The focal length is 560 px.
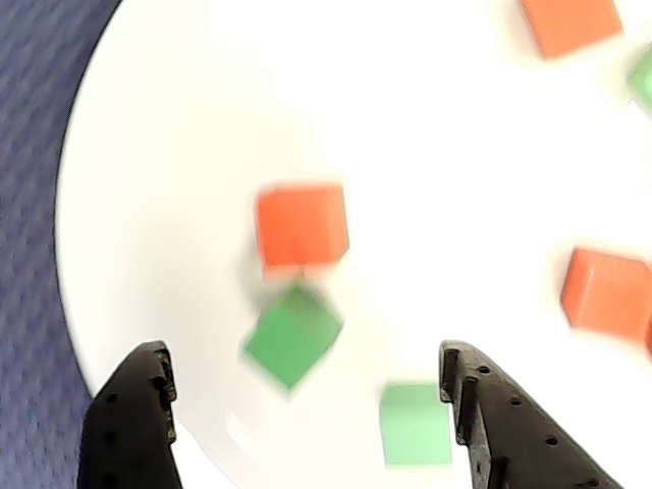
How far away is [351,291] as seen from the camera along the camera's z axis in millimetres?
183

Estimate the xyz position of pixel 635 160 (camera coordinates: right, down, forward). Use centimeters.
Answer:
(8.5, -2.6, 15.7)

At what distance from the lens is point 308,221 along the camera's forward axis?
5.97 inches

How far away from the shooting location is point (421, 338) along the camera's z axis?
0.18 m

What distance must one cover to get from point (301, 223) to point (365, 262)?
35 millimetres

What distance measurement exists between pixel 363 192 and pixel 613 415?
12.2 cm

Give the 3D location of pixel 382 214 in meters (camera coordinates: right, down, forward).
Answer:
(0.005, -0.008, 0.176)

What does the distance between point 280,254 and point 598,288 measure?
0.297ft

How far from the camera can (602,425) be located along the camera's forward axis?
0.18 m

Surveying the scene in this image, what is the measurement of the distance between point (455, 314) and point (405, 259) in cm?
2.5

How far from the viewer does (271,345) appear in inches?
5.89

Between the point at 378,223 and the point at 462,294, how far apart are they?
0.04m

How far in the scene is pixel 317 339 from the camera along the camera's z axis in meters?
0.15

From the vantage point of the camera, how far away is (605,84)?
6.08 inches

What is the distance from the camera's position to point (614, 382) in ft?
0.58

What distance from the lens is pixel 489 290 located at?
17.7 centimetres

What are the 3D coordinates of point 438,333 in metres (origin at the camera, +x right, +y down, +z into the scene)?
(0.024, 0.030, 0.182)

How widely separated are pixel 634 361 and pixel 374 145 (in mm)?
117
